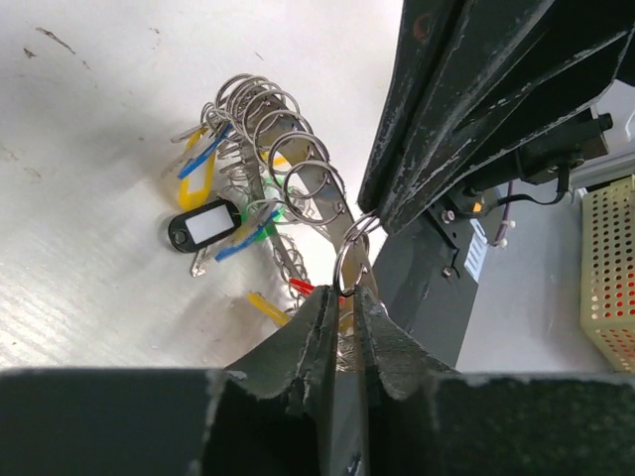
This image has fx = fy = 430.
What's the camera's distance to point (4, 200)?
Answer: 19.6 centimetres
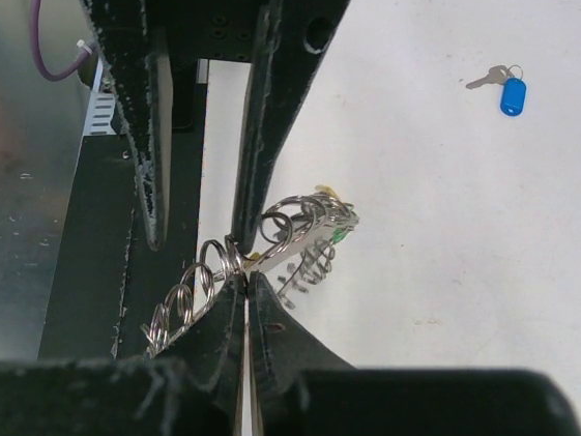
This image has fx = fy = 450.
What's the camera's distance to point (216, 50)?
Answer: 15.3 centimetres
